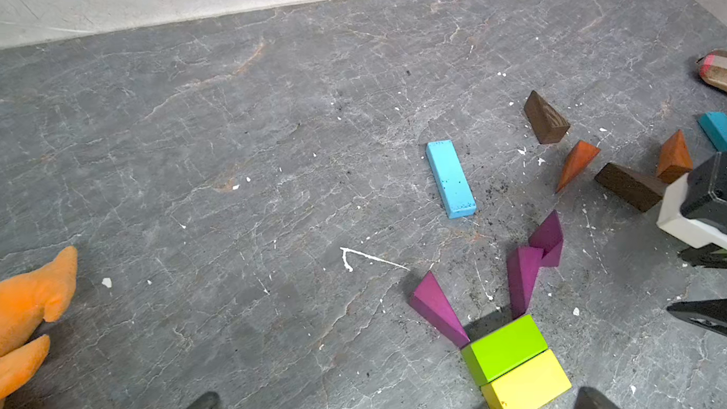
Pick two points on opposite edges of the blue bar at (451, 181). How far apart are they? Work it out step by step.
Physical span ≈ 8.8 cm
Edge pixels: (438, 141), (463, 215)
Span in the image = √((463 − 438)² + (215 − 141)²) = 78 px
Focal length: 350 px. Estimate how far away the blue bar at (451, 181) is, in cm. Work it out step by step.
Distance = focal length × physical span / span in the image = 350 × 8.8 / 78 = 39.5 cm
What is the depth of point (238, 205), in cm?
34.7
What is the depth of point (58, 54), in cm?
41.2
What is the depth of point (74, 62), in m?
0.410
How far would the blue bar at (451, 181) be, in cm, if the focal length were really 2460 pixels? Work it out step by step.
Distance = focal length × physical span / span in the image = 2460 × 8.8 / 78 = 277.5 cm
